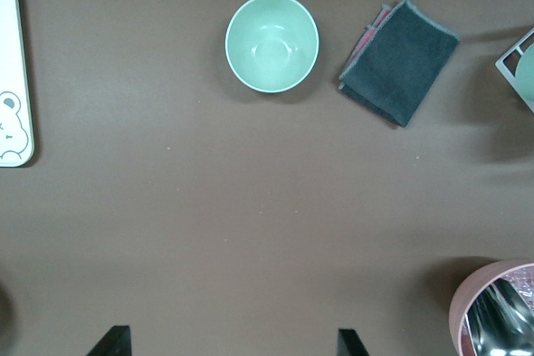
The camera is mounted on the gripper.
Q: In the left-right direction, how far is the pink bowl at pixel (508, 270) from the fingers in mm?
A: right: 330 millimeters
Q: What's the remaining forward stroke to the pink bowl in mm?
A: 272 millimeters
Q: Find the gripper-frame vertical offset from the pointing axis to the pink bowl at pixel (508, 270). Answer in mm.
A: down: 51 millimeters
